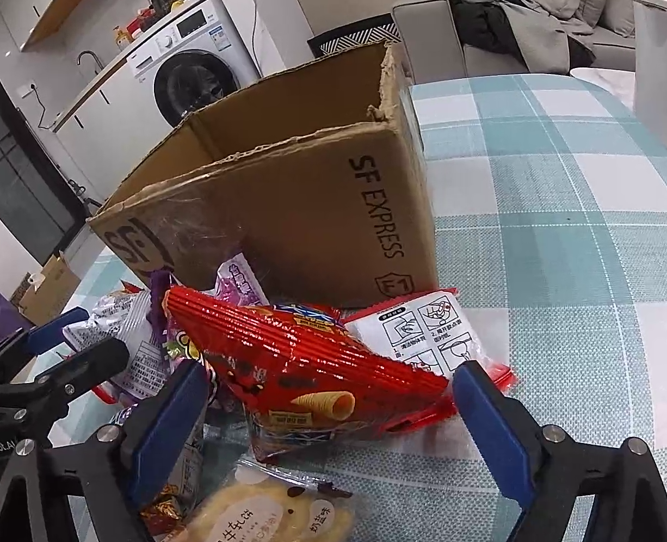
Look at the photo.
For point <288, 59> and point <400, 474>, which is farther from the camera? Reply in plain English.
Farther: point <288, 59>
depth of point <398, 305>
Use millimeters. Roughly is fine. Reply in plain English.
154 mm, roughly.
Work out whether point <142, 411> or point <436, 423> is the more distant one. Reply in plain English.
The more distant is point <436, 423>.
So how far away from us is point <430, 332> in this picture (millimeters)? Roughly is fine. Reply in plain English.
Roughly 139 mm.
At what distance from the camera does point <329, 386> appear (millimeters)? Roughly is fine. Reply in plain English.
101 mm.
